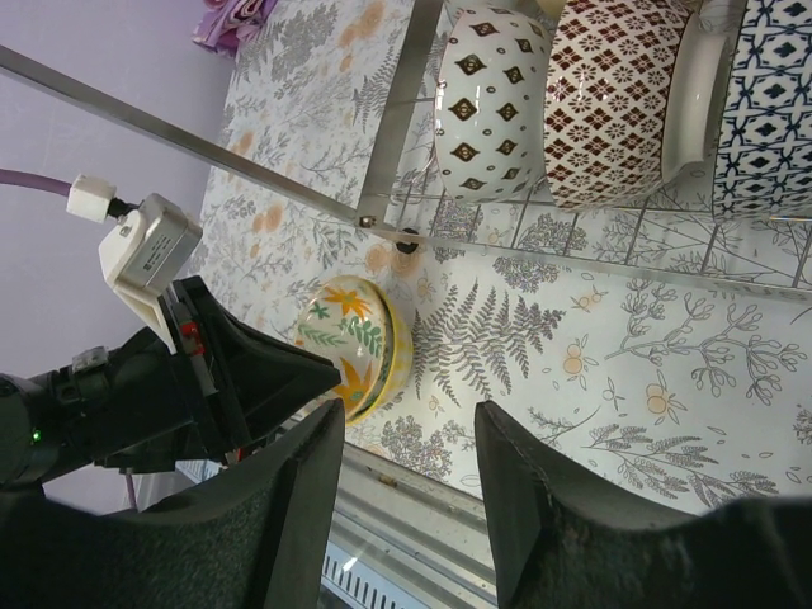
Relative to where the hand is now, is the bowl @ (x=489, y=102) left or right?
Right.
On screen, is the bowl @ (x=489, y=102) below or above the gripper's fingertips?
Above.
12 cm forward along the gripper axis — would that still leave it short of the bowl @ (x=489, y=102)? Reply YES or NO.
YES.
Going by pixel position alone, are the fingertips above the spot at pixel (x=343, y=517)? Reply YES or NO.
YES.
